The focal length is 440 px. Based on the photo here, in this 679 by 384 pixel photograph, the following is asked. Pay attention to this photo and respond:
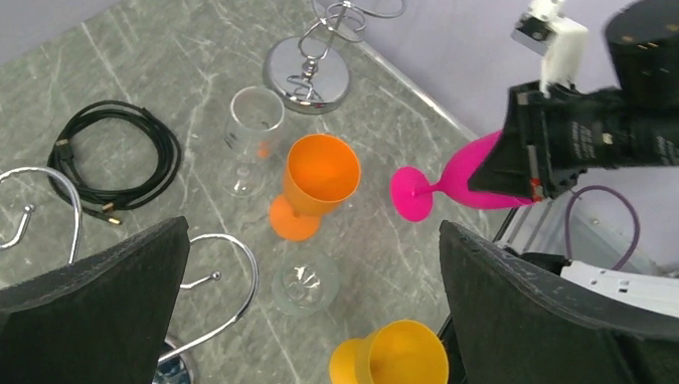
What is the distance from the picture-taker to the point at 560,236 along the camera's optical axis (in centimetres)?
75.6

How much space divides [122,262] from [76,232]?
0.49 m

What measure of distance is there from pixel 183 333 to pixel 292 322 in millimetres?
134

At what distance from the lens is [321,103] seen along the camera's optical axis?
70.1 cm

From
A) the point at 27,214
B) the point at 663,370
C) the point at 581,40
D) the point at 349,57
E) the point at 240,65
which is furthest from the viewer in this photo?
the point at 349,57

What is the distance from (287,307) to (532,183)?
0.35m

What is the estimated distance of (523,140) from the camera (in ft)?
1.22

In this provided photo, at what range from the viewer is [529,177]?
0.38m

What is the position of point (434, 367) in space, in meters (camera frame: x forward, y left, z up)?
(0.451, -0.096, -0.179)

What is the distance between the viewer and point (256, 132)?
1.489 feet

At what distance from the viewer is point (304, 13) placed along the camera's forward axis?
78.2cm

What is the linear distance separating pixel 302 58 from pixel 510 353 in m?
0.69

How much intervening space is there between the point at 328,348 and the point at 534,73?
20.32 inches

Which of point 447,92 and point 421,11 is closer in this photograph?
point 421,11

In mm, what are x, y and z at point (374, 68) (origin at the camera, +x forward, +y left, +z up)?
(780, -63, 223)

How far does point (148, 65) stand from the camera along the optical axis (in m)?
0.65

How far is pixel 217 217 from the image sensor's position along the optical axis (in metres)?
0.59

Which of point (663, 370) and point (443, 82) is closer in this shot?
point (663, 370)

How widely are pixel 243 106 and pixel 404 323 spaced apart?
288 millimetres

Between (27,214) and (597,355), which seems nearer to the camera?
(597,355)

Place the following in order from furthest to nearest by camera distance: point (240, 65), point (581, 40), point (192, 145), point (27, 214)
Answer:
point (240, 65), point (192, 145), point (27, 214), point (581, 40)

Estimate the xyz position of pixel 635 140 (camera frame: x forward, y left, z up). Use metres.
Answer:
(0.312, -0.212, 0.037)

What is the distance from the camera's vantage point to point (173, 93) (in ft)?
2.10
